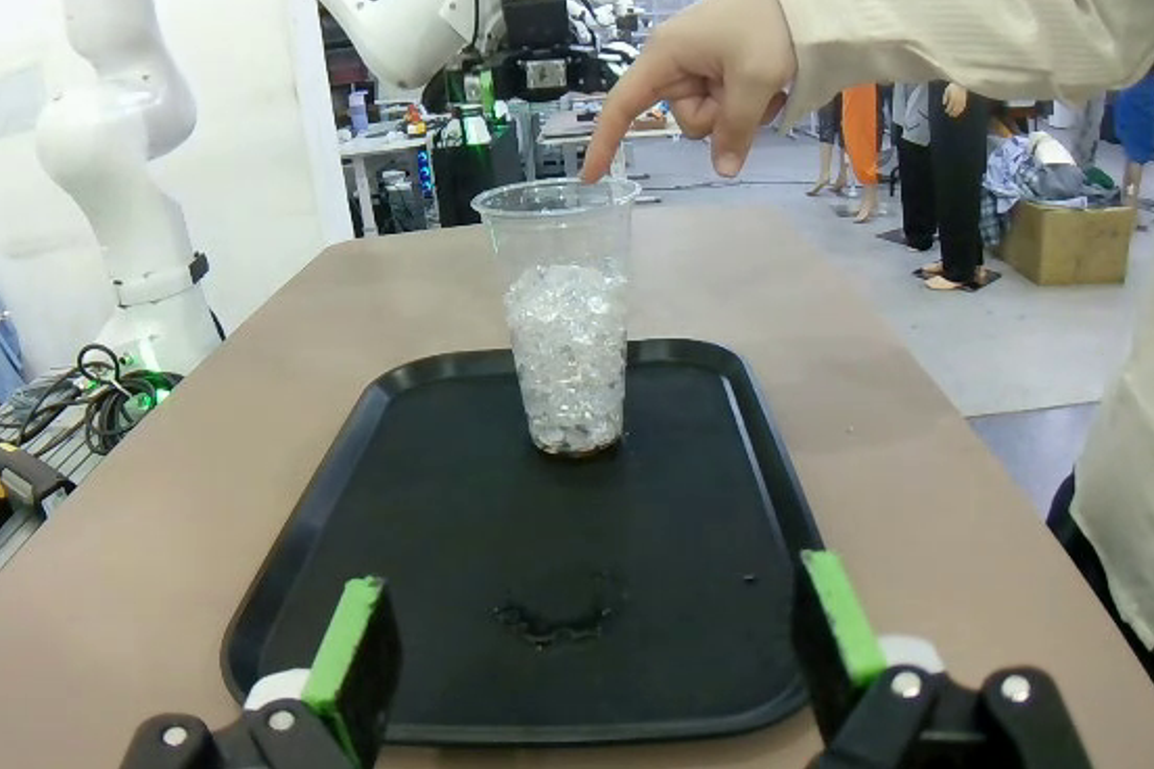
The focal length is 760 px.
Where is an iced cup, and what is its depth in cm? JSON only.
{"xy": [557, 228], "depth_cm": 35.6}
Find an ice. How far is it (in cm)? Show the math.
Location: (565, 310)
Edges: (515, 358), (624, 358)
Apparent span = 624 - 515 = 109 px
Actual span ≈ 5.7 cm
Distance from the camera = focal length * actual span / apparent span = 760 * 5.7 / 109 = 39.7 cm
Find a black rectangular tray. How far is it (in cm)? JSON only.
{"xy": [603, 598], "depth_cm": 30.6}
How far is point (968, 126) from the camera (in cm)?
259.0
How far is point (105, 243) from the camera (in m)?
0.790
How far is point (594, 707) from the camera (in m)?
0.253
